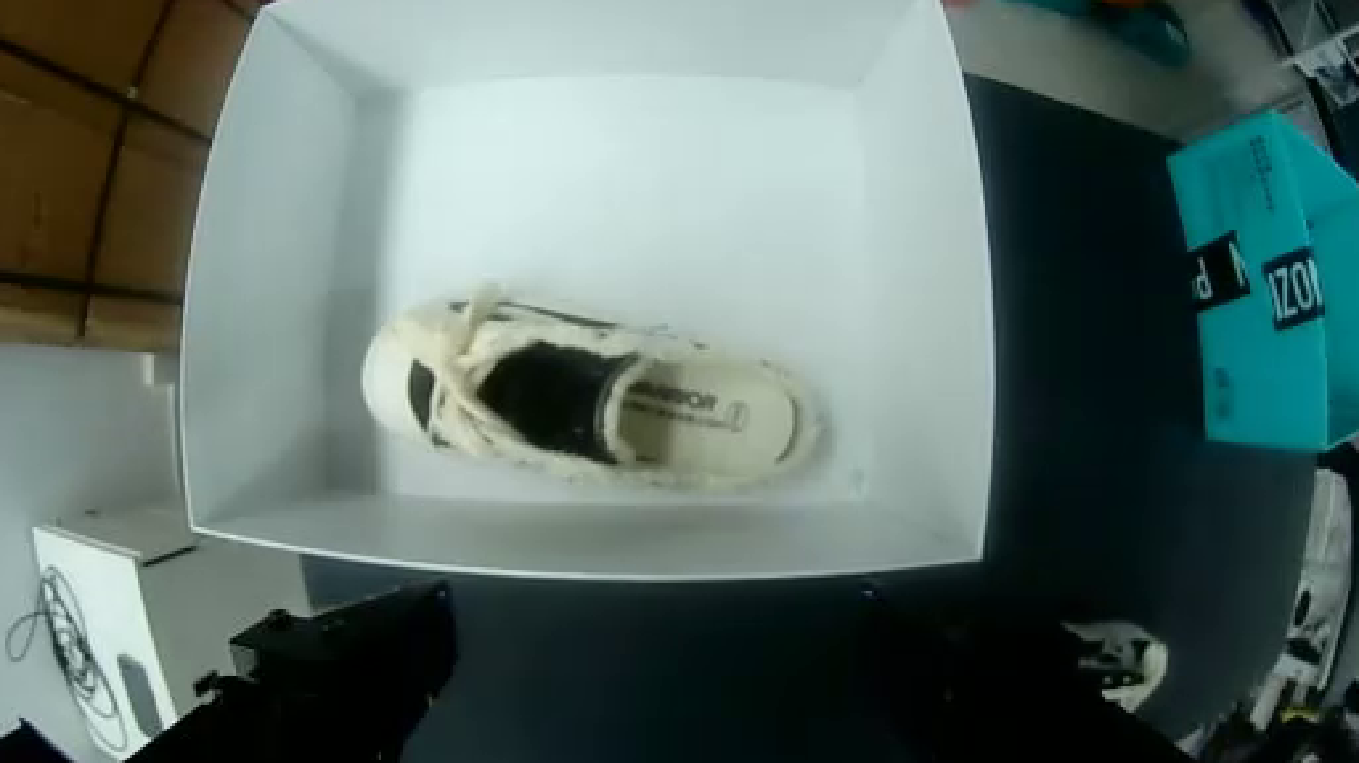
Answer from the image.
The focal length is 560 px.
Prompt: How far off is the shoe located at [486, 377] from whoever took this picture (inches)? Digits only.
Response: 11.0

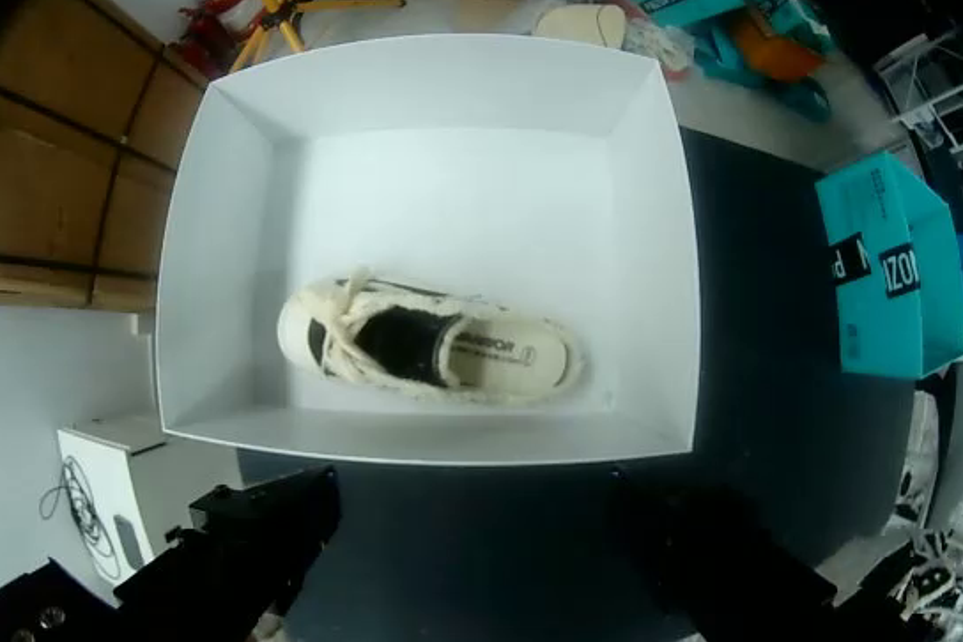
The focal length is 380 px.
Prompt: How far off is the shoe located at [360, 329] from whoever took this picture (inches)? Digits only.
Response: 11.0

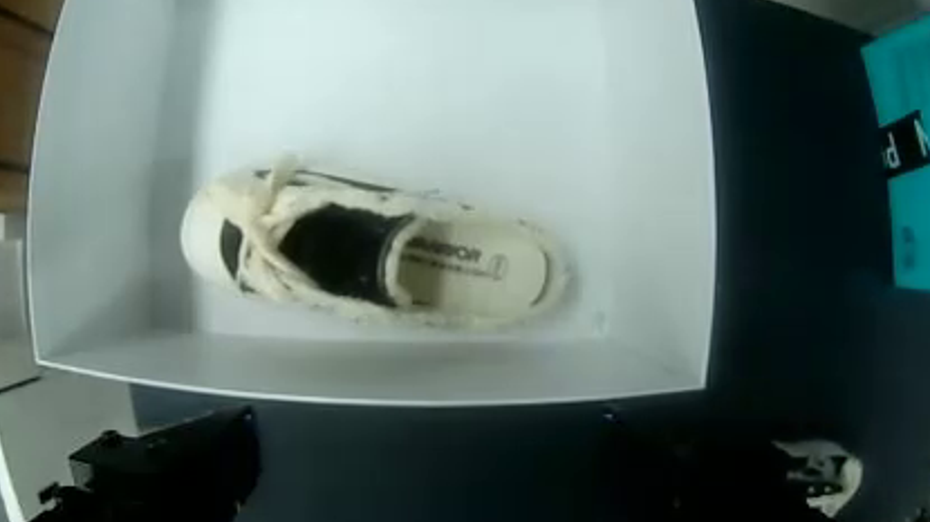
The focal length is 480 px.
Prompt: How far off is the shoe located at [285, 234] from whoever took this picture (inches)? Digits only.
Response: 11.0

